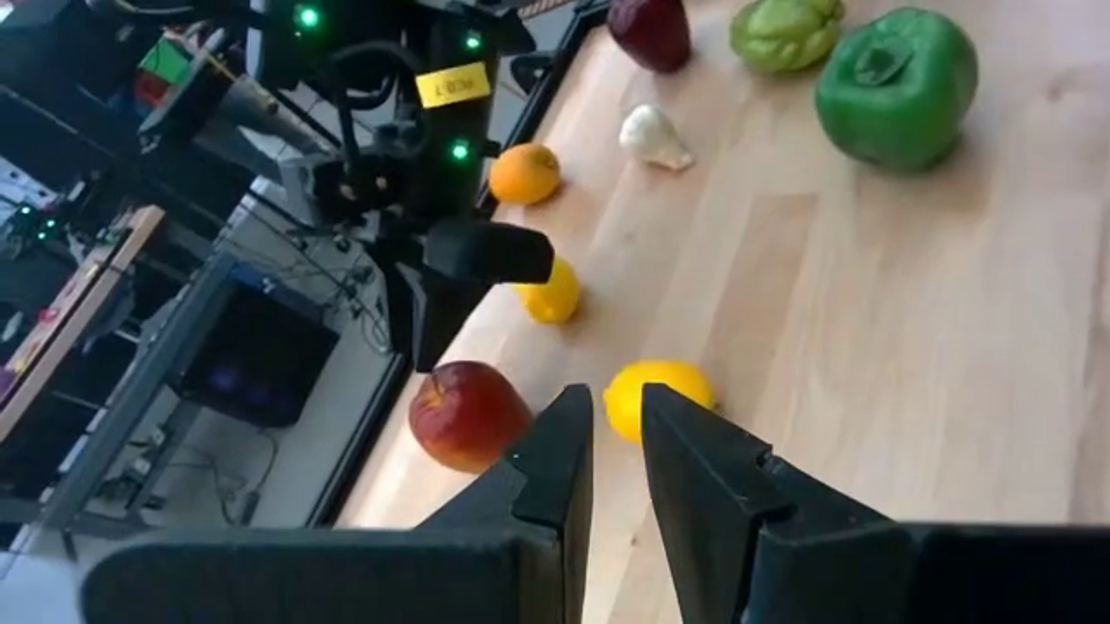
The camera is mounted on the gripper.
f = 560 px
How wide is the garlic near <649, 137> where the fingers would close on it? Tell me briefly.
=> The garlic near <649, 137> has a width of 3.5 centimetres.
